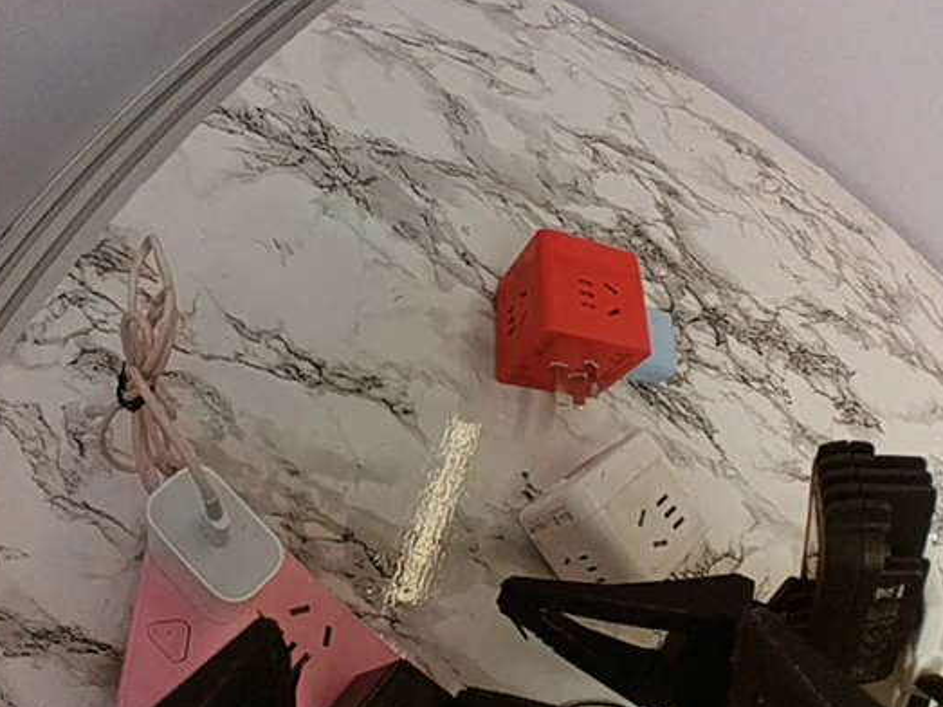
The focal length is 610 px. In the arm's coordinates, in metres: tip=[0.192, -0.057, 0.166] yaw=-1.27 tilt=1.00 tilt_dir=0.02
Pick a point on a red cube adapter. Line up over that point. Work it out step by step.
Red cube adapter: at (570, 298)
Spot straight below the gripper: (369, 647)
Gap right in the picture ≈ 0.077 m
Gap up in the picture ≈ 0.152 m
Picture right, in the arm's axes = (cos(yaw), sin(yaw)) = (cos(-1.27), sin(-1.27)) = (0.296, -0.955)
Picture up, in the arm's axes = (-sin(yaw), cos(yaw)) = (0.955, 0.296)
Move = gap right × picture right + gap up × picture up = 0.077 × (0.296, -0.955) + 0.152 × (0.955, 0.296) = (0.168, -0.029) m
Goal = tip + move = (0.192, -0.057) + (0.168, -0.029) = (0.360, -0.086) m
Distance to move = √(0.168² + (-0.029)²) = 0.170 m
Lined up to begin with (within 0.02 m)? 0.170 ≥ 0.02, so no
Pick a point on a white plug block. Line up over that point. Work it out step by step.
White plug block: at (617, 522)
Spot straight below the gripper: (369, 647)
Gap right in the picture ≈ 0.093 m
Gap up in the picture ≈ 0.051 m
Picture right, in the arm's axes = (cos(yaw), sin(yaw)) = (cos(-1.27), sin(-1.27)) = (0.296, -0.955)
Picture up, in the arm's axes = (-sin(yaw), cos(yaw)) = (0.955, 0.296)
Move = gap right × picture right + gap up × picture up = 0.093 × (0.296, -0.955) + 0.051 × (0.955, 0.296) = (0.076, -0.074) m
Goal = tip + move = (0.192, -0.057) + (0.076, -0.074) = (0.268, -0.131) m
Distance to move = √(0.076² + (-0.074)²) = 0.106 m
Lined up to begin with (within 0.02 m)? 0.106 ≥ 0.02, so no
